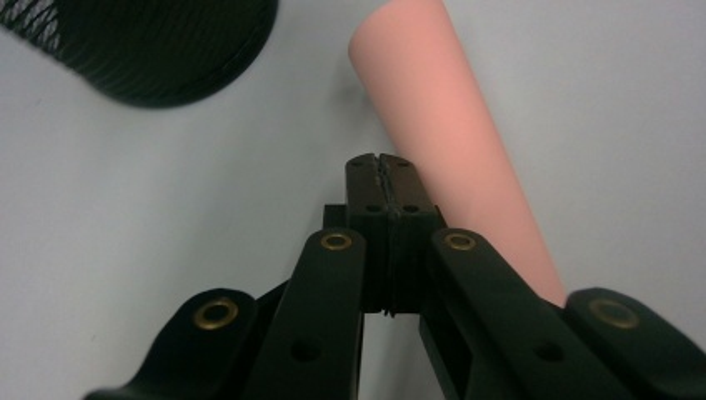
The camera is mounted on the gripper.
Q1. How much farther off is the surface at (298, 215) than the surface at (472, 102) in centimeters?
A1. Estimated 2.3 cm.

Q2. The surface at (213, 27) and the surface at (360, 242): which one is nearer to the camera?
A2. Pretty sure it's the surface at (360, 242).

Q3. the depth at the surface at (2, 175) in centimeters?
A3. It's 12.9 cm away.

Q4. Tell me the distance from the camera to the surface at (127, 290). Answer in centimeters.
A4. Looks like 11.7 cm.

